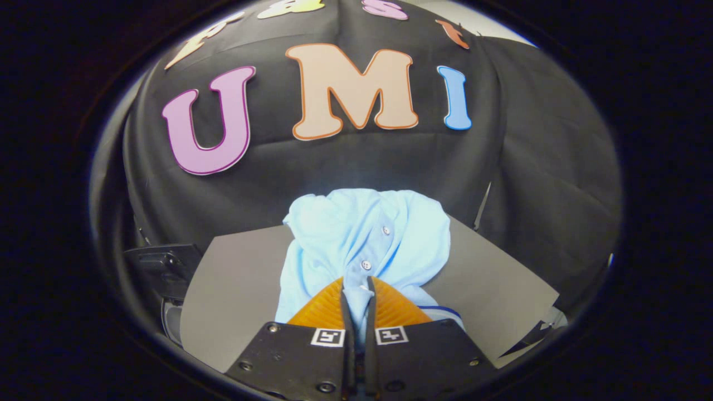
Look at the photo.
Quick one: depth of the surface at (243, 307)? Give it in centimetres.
12

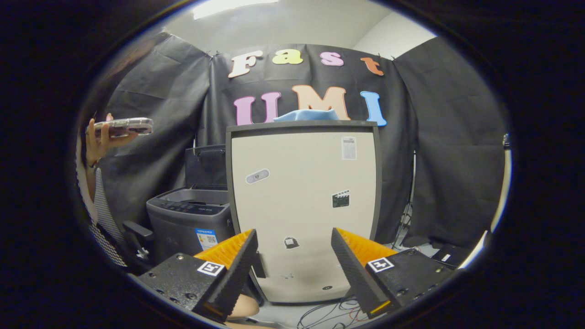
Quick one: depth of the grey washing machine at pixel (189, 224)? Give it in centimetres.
32

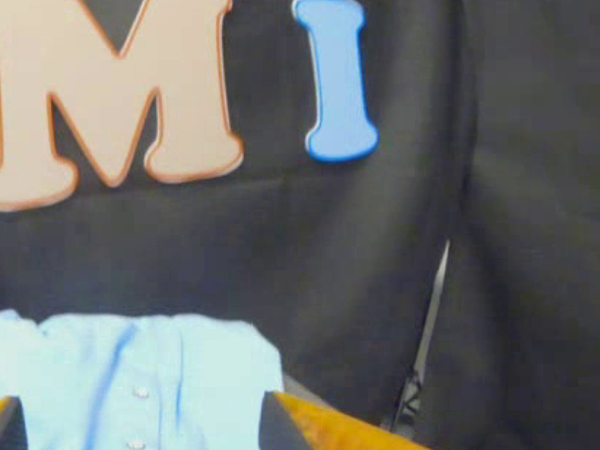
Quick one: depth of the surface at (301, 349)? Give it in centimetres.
79

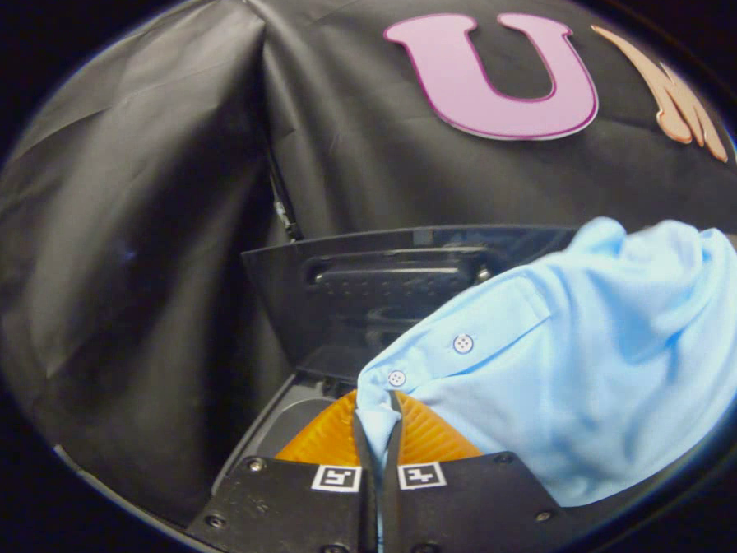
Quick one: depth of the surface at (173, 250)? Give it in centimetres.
30

